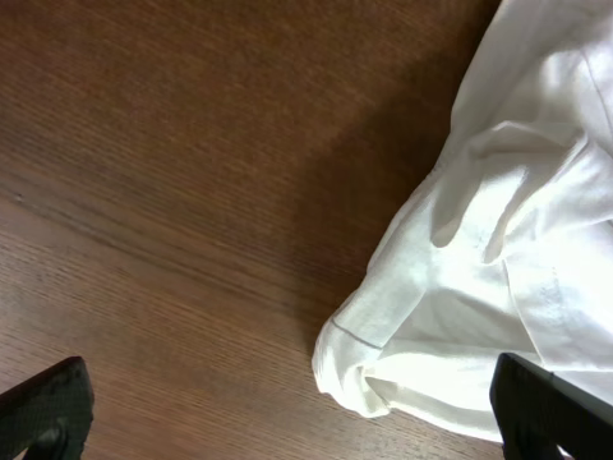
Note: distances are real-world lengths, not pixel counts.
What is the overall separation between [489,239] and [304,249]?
3.15 inches

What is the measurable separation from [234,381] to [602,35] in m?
0.217

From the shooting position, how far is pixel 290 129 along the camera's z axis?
184 mm

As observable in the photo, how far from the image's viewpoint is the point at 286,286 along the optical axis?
20.0 cm

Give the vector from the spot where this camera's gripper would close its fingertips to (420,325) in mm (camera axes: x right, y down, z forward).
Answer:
(54, 8, 89)

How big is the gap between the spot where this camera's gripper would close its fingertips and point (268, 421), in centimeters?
13.8

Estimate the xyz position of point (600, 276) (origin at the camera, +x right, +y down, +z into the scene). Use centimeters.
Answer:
(12.2, 1.9, 17.4)

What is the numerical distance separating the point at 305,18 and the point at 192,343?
15.8cm

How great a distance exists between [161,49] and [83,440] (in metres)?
0.148

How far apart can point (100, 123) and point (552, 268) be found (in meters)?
0.201

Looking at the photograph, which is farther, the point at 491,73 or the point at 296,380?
the point at 296,380

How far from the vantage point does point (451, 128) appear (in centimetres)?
19.0

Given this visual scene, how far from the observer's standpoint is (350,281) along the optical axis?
0.664ft

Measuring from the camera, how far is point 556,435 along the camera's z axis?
0.075m

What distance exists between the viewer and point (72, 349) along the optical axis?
198 millimetres

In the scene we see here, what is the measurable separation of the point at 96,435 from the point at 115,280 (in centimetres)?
8.6

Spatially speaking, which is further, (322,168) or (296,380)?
(296,380)

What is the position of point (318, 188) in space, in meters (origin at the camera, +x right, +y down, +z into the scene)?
(0.005, -0.019, 0.191)

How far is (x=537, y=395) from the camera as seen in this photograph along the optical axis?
0.079 meters

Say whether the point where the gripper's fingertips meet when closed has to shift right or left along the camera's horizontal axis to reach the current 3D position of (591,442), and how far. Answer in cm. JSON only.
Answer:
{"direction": "right", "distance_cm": 4.8}

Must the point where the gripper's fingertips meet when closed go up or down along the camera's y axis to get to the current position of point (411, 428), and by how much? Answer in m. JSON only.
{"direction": "down", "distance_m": 0.073}

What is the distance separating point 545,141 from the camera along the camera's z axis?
15.4cm

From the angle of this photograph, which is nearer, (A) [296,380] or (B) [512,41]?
(B) [512,41]

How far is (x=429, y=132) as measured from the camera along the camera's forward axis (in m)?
0.190

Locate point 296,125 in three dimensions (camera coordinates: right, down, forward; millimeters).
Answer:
(-4, -46, 184)
